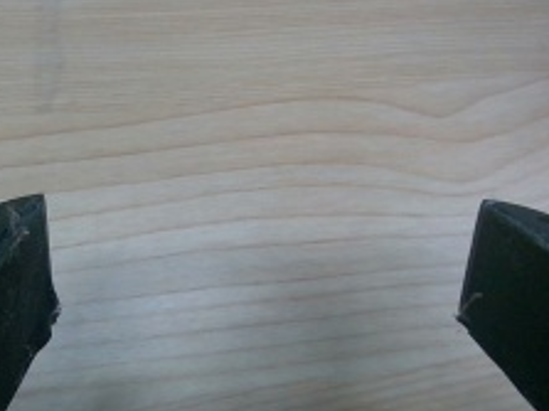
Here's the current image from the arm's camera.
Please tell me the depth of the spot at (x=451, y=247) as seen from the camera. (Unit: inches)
5.5 inches.

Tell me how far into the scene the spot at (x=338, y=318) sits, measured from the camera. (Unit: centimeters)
12.4 centimeters.

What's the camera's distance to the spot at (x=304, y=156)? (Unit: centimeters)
15.3 centimeters.

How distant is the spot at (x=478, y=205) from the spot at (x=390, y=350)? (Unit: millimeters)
51 millimeters.

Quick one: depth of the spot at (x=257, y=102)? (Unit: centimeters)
16.4 centimeters.

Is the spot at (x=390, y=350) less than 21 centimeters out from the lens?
Yes.

